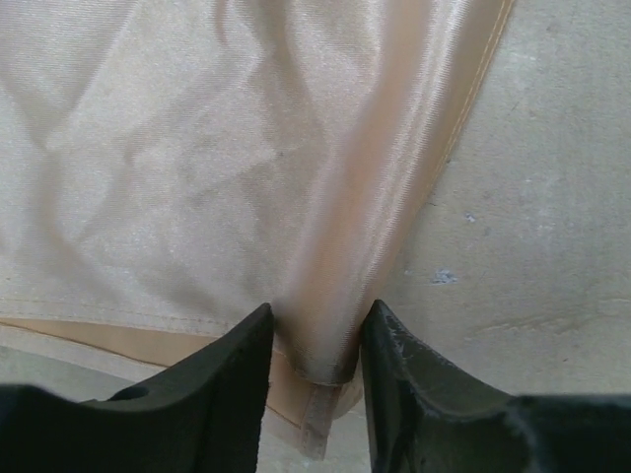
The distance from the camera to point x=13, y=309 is 16.3 centimetres.
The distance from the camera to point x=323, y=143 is 13.9 centimetres.
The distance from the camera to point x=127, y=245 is 15.3 centimetres.
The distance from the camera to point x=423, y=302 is 14.9 centimetres.
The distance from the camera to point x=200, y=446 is 7.1 centimetres.
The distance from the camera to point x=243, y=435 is 9.7 centimetres.
